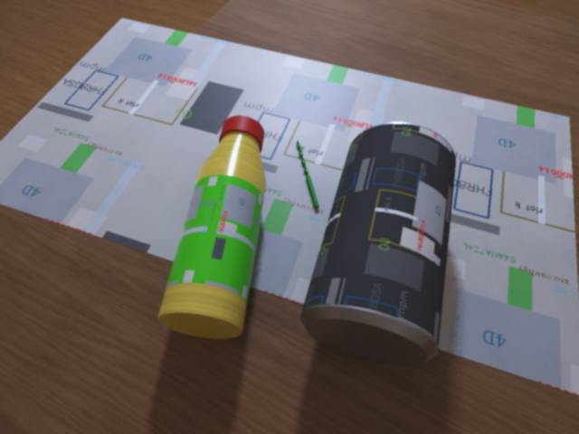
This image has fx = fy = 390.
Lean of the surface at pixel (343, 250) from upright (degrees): 51
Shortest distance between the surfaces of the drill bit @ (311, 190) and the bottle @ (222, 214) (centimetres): 3
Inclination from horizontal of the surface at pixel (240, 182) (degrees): 26
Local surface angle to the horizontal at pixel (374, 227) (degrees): 16
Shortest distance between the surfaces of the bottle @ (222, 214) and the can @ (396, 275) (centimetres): 3
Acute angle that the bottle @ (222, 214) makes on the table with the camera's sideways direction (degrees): 84
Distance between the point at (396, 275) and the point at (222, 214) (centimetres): 10
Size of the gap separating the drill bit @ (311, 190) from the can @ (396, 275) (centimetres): 2
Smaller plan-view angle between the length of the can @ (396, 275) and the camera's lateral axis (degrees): 73
